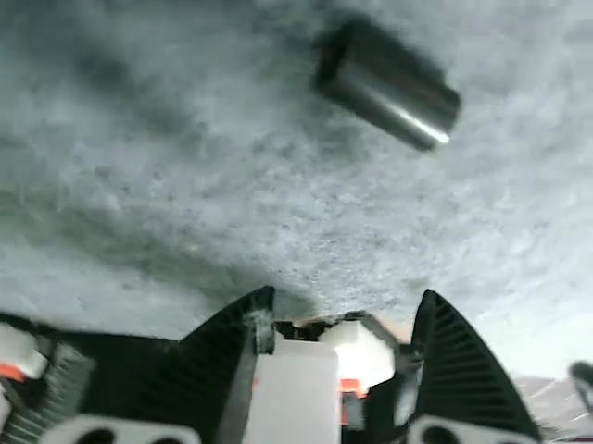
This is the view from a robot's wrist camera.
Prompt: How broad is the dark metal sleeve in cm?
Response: 2.1 cm.

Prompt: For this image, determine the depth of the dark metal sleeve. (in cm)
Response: 9.7 cm.

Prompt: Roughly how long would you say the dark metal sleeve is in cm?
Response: 3.8 cm.

